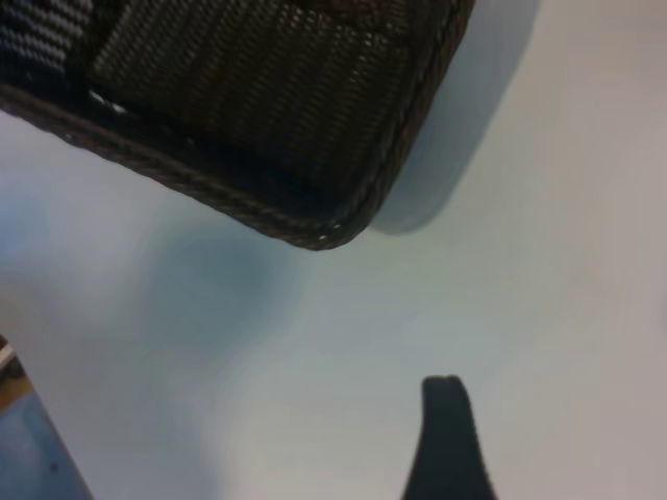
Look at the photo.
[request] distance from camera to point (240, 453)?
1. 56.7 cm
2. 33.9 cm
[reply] 2. 33.9 cm
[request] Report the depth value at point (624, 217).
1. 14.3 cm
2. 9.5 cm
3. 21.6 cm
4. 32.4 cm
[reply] 4. 32.4 cm
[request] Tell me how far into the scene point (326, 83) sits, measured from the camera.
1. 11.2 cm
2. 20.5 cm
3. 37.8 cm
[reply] 3. 37.8 cm
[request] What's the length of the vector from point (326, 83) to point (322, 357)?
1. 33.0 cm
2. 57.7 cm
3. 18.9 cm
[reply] 3. 18.9 cm
